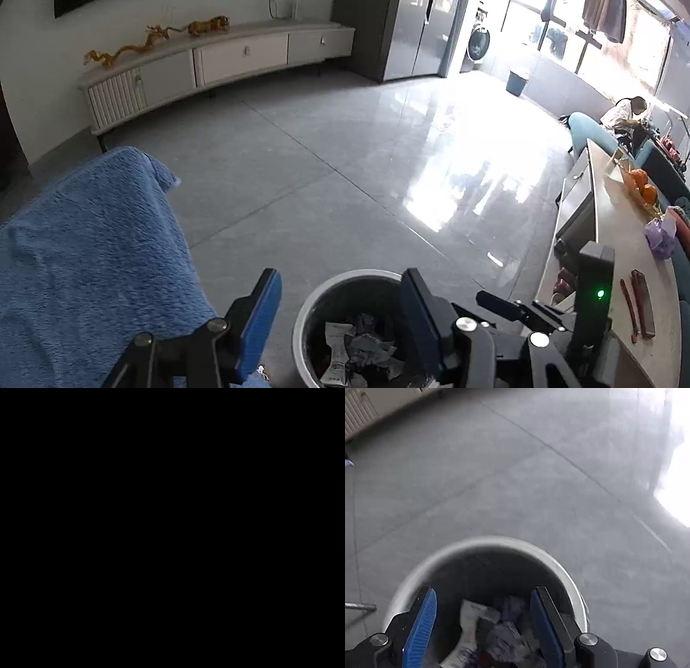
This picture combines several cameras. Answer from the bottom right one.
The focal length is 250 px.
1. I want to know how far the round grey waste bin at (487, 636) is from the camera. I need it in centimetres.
36.2
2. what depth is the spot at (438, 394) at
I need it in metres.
1.482
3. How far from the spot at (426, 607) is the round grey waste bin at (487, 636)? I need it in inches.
11.7
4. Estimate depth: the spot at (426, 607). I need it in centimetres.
9.9
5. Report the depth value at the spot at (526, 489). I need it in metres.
0.751
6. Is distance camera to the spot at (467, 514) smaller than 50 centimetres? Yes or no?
No
